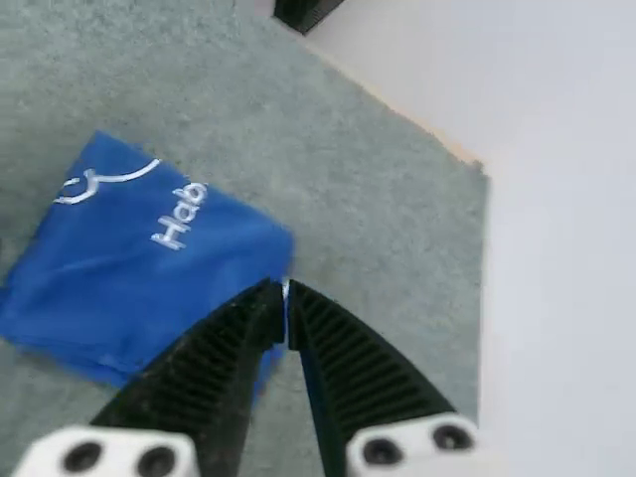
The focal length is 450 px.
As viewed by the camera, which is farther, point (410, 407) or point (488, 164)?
point (488, 164)

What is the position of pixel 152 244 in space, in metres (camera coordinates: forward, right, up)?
(0.286, -0.101, -0.007)

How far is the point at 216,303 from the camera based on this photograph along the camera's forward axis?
0.986ft

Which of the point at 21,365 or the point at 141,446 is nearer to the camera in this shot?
the point at 141,446

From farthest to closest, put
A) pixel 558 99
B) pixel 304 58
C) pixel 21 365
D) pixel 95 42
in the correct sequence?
1. pixel 558 99
2. pixel 304 58
3. pixel 95 42
4. pixel 21 365

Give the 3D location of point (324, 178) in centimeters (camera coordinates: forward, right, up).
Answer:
(40.7, 1.1, 5.0)

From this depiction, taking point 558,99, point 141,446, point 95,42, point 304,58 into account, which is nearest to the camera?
point 141,446

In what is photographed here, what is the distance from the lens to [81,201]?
0.880 ft

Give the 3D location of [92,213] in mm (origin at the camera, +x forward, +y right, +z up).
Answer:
(269, -130, 12)

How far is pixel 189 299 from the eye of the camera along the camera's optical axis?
290mm

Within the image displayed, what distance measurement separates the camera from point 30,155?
0.895ft

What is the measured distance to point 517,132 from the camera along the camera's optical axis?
0.535m

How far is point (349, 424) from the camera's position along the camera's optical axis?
0.085 metres

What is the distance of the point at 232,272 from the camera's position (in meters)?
0.315

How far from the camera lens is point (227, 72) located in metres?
0.368

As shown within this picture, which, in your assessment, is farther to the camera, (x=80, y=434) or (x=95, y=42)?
(x=95, y=42)

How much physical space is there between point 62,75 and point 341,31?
0.805 meters

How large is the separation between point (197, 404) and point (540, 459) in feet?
1.348

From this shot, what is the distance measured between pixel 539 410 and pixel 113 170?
0.404m

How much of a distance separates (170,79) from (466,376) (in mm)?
393

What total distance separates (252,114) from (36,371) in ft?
0.782

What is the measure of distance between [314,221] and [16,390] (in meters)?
0.239

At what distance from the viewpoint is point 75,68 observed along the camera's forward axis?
299 millimetres
